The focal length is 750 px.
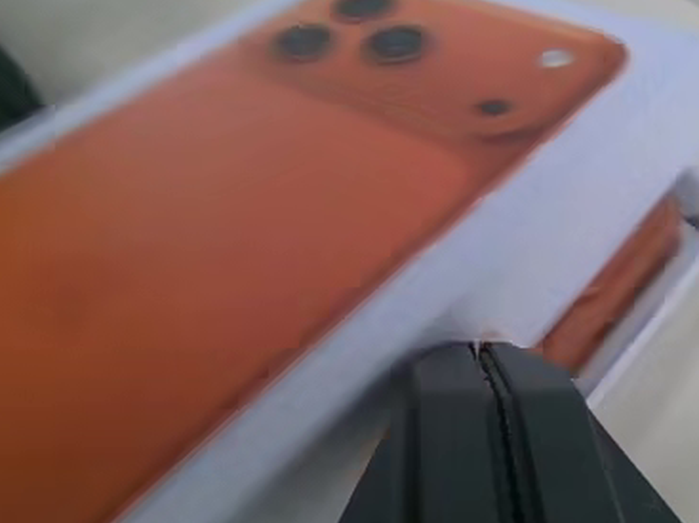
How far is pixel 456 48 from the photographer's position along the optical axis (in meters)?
0.136

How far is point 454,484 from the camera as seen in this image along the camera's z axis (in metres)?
0.064

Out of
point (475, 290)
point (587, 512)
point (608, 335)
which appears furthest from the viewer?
point (608, 335)

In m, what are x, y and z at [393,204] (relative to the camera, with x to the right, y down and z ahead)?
(0.006, -0.008, 0.105)

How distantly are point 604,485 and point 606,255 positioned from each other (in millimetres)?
69

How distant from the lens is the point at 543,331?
0.118 m

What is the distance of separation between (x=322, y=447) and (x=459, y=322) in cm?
2.6

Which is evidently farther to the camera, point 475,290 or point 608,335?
point 608,335

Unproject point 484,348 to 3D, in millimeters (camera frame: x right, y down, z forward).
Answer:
(17, 11, 92)

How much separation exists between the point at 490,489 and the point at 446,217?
46 millimetres

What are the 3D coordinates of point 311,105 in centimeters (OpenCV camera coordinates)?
(-0.6, -2.6, 12.9)

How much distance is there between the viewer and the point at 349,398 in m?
0.089

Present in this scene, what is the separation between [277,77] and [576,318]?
0.068 meters

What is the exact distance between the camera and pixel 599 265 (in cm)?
12.4

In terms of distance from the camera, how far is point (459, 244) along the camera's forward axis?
0.325 feet

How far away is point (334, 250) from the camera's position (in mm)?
100

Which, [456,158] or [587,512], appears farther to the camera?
[456,158]

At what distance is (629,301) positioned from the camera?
0.458 ft

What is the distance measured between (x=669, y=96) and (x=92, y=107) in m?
0.099

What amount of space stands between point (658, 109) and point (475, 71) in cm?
3.1

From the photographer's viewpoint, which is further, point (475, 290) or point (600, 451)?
point (475, 290)

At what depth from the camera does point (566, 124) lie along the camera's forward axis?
113mm

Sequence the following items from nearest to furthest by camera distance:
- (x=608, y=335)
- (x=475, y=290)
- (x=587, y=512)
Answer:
(x=587, y=512)
(x=475, y=290)
(x=608, y=335)
